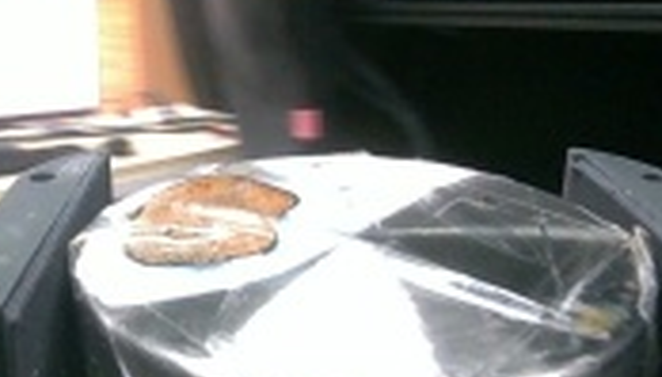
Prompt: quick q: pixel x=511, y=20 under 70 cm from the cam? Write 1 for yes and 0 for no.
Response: 0

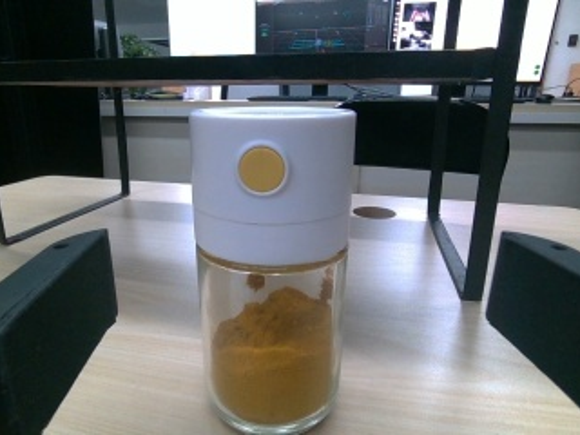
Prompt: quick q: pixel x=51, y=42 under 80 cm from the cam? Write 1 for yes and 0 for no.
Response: 0

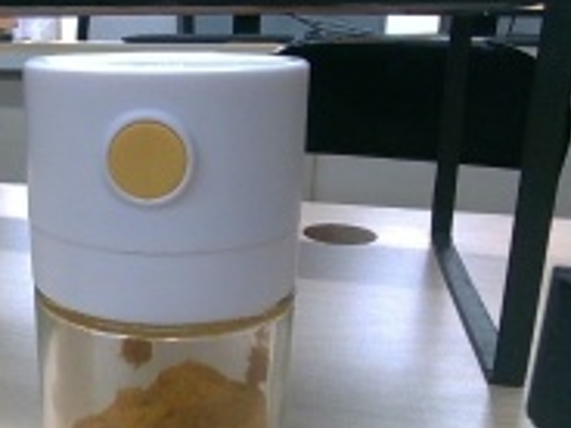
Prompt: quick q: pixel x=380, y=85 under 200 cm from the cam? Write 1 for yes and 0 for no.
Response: 1

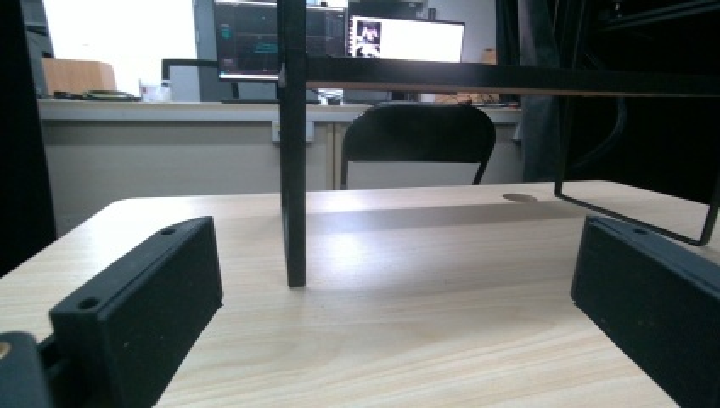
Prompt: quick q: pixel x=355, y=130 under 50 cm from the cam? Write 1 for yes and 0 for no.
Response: 0

